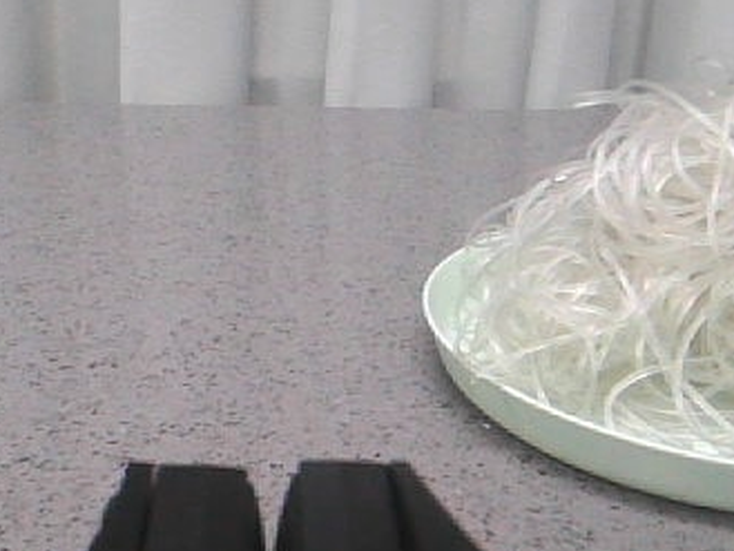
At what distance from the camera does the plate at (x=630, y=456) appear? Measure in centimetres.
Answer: 29
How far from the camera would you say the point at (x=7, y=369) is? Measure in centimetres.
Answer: 34
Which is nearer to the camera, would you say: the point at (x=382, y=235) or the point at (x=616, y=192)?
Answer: point at (x=616, y=192)
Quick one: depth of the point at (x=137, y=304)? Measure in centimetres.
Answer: 40
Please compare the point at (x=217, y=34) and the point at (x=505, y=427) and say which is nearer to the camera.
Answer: point at (x=505, y=427)
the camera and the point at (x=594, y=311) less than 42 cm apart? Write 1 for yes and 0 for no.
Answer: 1
